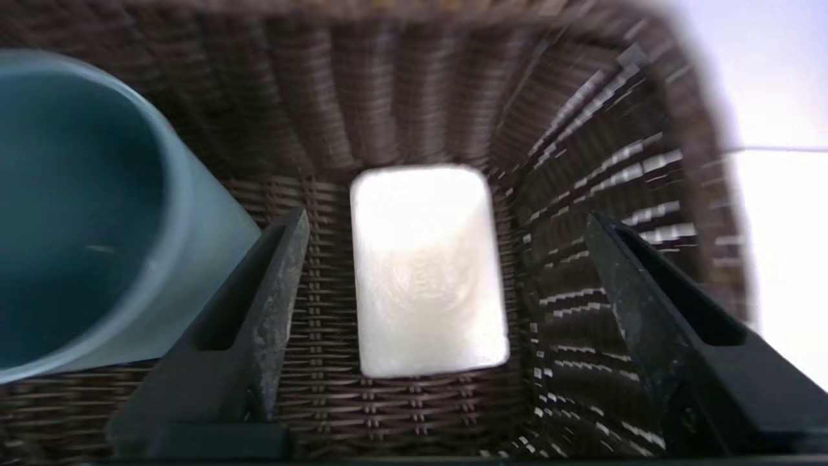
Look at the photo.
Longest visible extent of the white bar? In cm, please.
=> About 8.7cm.
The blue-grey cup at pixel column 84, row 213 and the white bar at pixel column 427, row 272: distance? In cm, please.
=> Just about 12.6cm.
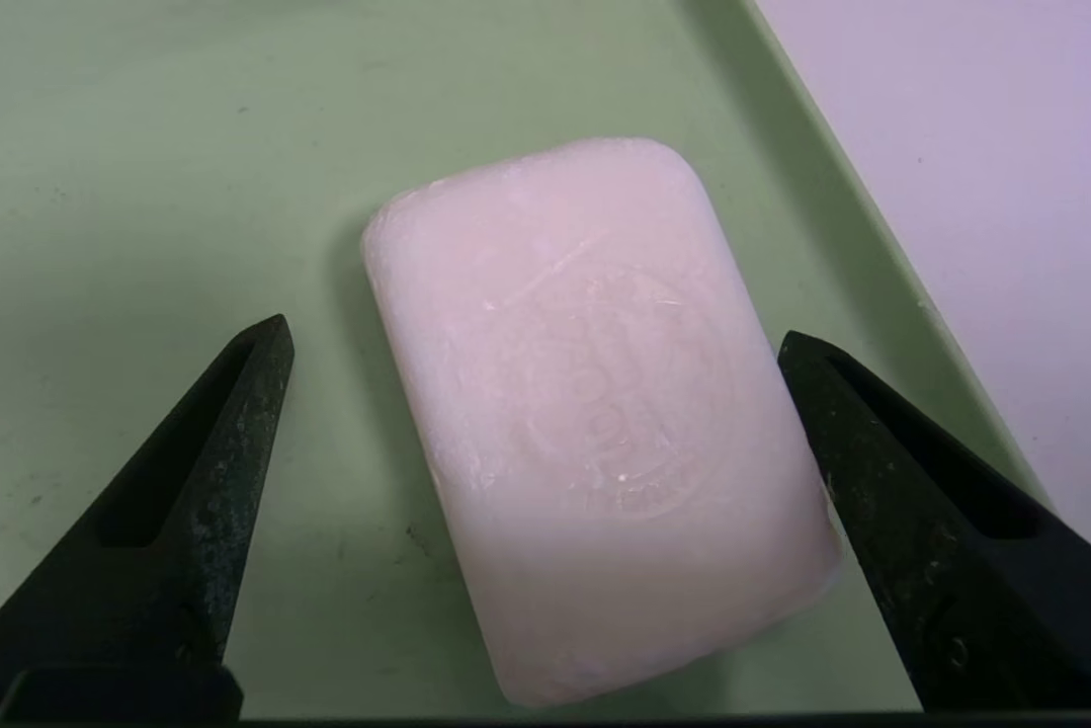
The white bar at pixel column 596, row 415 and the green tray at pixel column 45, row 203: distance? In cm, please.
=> Just about 11.2cm.
